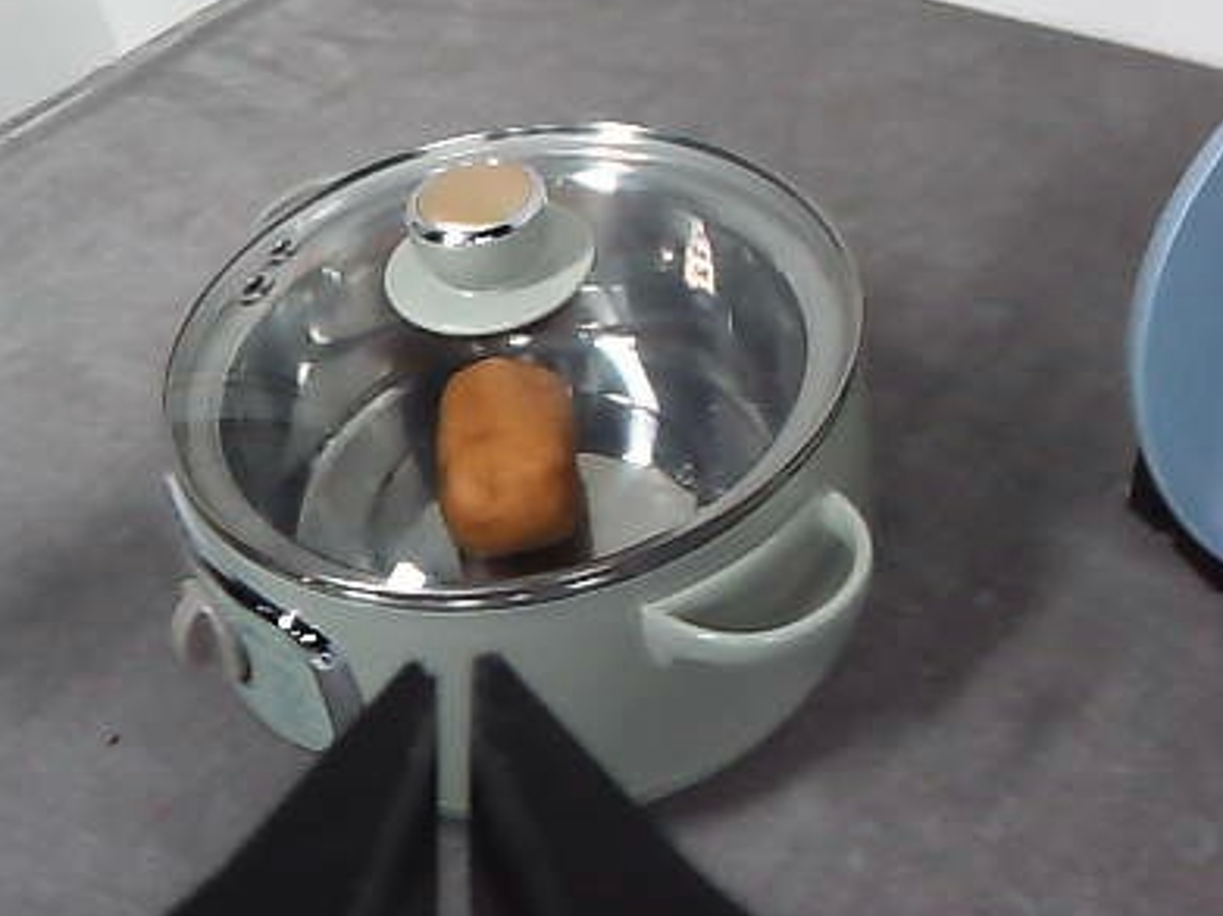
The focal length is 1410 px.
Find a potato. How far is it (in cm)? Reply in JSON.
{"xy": [508, 489], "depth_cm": 49.3}
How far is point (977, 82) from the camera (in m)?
0.779
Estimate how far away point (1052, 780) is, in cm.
47.4
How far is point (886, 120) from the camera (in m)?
0.770
